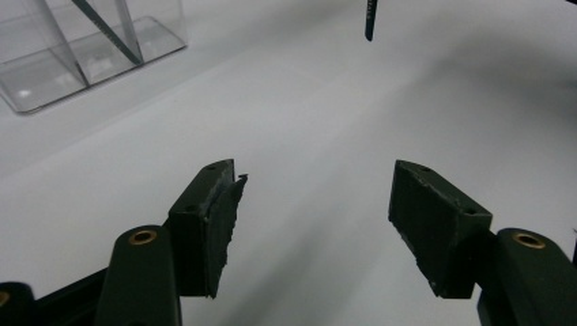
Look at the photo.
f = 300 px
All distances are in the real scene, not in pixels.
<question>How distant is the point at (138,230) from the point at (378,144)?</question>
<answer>Estimated: 7.2 inches.</answer>
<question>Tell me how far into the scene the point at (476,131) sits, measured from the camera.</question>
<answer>About 9.5 inches.</answer>
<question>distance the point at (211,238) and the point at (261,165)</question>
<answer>roughly 4.8 inches</answer>
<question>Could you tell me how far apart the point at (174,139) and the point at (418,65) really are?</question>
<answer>Somewhere around 9.0 inches.</answer>
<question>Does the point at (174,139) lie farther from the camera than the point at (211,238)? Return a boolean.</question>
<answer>true</answer>
